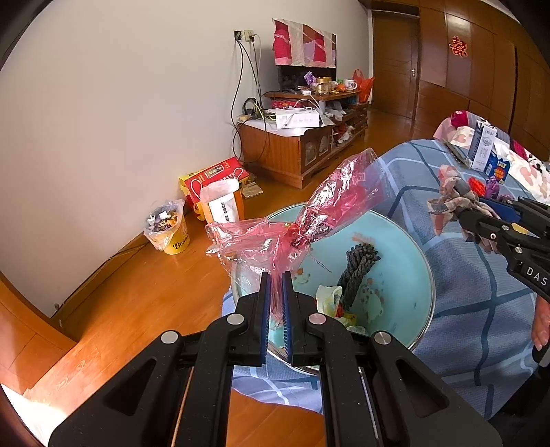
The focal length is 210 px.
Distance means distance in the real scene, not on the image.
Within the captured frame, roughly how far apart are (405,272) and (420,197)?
12.1 cm

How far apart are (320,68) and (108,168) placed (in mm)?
1751

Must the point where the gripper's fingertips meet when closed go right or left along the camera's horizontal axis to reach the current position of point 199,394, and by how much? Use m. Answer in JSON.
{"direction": "left", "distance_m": 0.020}

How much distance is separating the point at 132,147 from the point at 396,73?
4029mm

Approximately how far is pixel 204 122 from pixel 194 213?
1.815 ft

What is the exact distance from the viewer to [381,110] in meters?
3.226

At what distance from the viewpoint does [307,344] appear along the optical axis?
68mm

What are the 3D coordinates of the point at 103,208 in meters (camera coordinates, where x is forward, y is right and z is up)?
(0.823, -0.885, 0.090)

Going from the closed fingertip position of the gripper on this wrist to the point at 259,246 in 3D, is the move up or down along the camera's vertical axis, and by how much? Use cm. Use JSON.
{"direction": "up", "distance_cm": 2.2}

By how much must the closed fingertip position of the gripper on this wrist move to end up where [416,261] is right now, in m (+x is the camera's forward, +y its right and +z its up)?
(0.083, 0.170, -0.008)

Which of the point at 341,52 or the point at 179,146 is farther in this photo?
the point at 341,52

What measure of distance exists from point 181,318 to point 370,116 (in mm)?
3556

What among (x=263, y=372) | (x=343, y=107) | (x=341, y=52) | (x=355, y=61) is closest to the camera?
(x=263, y=372)

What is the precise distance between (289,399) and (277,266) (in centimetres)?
47.3

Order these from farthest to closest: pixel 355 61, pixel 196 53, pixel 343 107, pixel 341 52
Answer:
pixel 355 61
pixel 341 52
pixel 343 107
pixel 196 53

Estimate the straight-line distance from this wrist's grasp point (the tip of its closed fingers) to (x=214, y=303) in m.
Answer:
0.801

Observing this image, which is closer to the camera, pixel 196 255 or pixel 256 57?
pixel 196 255

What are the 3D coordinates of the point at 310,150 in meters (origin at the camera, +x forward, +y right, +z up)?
(1.268, 0.223, 0.476)

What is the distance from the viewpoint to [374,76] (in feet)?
9.500

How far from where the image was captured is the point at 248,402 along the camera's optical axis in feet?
1.819

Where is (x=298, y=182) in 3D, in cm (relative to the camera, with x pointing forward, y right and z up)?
(133.2, 14.9, 28.3)

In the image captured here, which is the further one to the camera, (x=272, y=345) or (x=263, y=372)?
(x=263, y=372)

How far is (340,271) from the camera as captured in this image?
33.8 cm

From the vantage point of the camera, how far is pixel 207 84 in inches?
39.37

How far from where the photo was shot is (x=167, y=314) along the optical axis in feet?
2.581

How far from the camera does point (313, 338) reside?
7.0 centimetres

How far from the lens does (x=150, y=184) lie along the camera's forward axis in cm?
101.0
